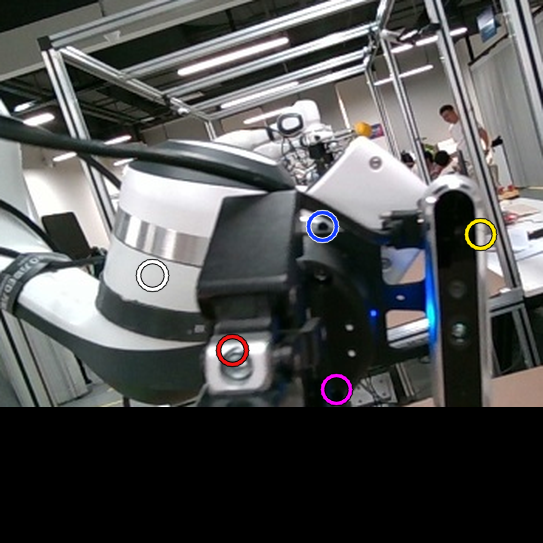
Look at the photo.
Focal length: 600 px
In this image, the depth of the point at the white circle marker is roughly 13 inches.
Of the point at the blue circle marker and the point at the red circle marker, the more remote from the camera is the point at the blue circle marker.
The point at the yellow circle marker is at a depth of 9 inches.
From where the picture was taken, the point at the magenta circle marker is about 11 inches away.
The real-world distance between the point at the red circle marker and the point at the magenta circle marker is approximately 4 inches.
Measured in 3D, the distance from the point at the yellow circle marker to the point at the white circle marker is 7 inches.
